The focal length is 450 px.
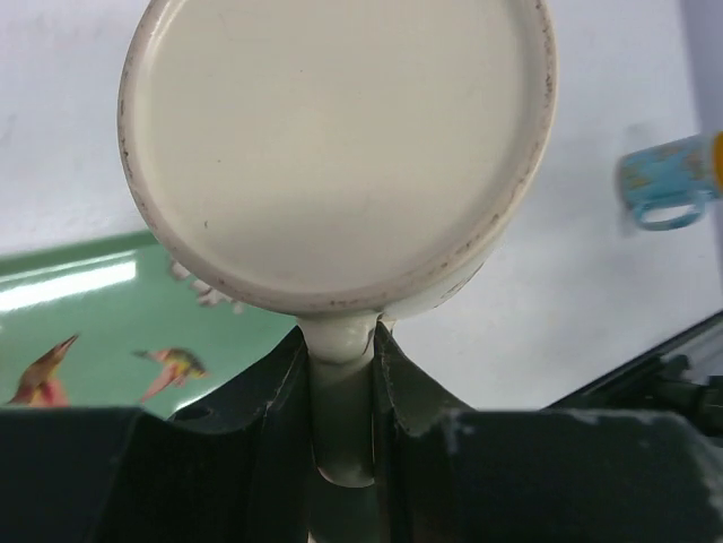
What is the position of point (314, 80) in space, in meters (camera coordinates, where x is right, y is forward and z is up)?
(-0.010, 0.096, 0.042)

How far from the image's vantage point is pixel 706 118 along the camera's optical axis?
0.732 m

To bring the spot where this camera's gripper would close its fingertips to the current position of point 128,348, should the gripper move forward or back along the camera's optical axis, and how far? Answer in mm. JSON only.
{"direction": "forward", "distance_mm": 185}

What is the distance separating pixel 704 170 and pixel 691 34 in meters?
0.361

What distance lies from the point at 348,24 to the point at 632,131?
686 mm

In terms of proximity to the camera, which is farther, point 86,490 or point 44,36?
point 44,36

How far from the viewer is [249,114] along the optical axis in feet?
0.319

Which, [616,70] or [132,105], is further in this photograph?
[616,70]

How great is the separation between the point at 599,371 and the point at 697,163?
0.925 ft

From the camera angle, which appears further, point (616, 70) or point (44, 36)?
point (616, 70)

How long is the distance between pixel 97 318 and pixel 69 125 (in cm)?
14.4

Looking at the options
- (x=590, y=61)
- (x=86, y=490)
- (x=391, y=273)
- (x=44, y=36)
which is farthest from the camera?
(x=590, y=61)

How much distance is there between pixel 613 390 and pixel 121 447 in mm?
684

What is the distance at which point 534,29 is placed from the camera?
0.293ft

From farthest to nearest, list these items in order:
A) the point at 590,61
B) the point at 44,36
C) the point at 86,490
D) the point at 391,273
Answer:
the point at 590,61
the point at 44,36
the point at 391,273
the point at 86,490

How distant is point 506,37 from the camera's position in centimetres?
9.1

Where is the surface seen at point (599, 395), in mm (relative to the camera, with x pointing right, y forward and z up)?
(318, 583, -157)

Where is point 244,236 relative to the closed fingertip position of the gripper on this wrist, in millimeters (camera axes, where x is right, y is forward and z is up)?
(-19, -55, 26)

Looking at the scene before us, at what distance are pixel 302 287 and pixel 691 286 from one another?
31.92 inches

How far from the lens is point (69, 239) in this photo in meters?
0.321

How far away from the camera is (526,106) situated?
8.8cm

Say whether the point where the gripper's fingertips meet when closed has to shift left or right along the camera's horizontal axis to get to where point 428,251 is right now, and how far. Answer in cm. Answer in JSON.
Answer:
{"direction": "right", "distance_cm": 1.9}

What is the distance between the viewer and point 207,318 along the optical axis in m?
0.361

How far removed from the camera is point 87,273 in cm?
32.3

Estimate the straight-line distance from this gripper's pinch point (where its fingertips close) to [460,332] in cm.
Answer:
35.6

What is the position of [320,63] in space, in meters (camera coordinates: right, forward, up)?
(-0.009, 0.096, 0.046)

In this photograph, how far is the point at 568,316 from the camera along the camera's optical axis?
1.850 ft
